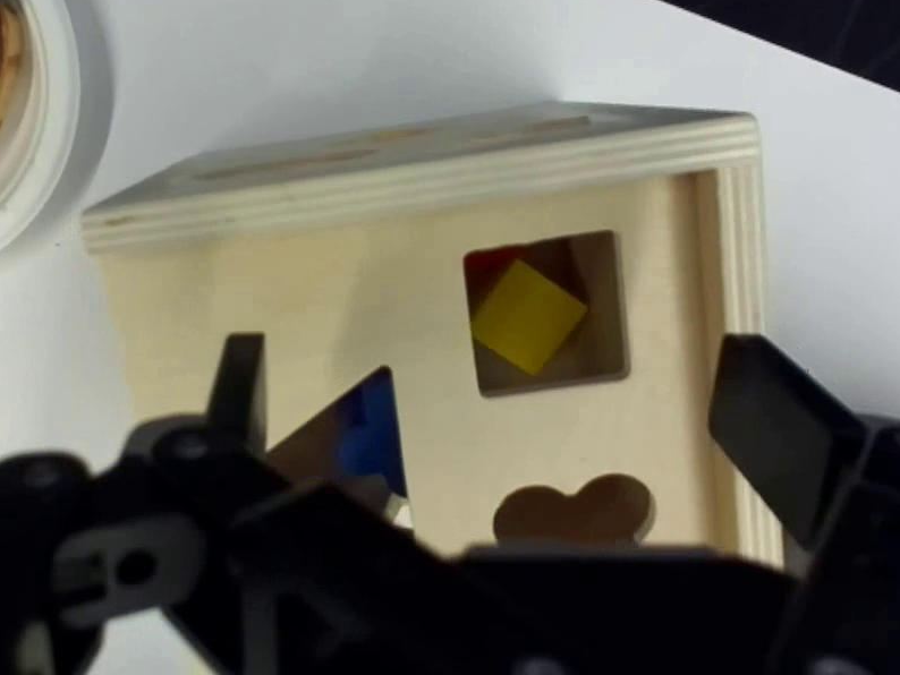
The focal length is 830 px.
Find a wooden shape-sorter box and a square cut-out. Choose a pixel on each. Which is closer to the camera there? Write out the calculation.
Wooden shape-sorter box: pixel (297, 242), depth ≈ 17.7 cm
Square cut-out: pixel (544, 285), depth ≈ 28.9 cm
Depths: 17.7 < 28.9
Closer to the camera: wooden shape-sorter box
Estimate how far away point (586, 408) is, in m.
0.193
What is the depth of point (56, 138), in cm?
29.2
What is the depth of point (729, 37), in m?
0.299
